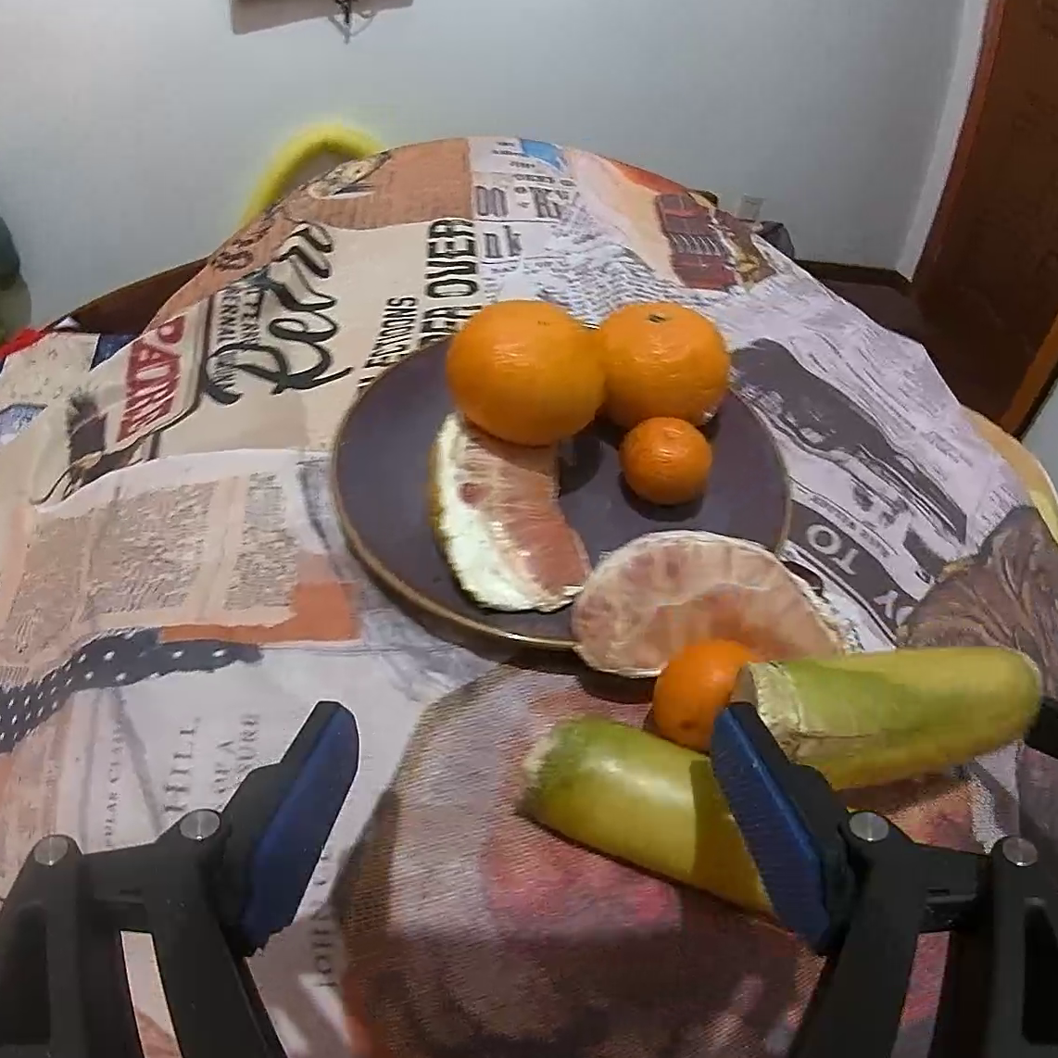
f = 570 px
I'm curious, is the tangerine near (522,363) narrower than 100 mm? Answer in JSON.

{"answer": true}

Within the camera frame, is the tangerine situated up or down from the peeled pomelo segment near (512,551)? Answer in JSON.

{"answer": "up"}

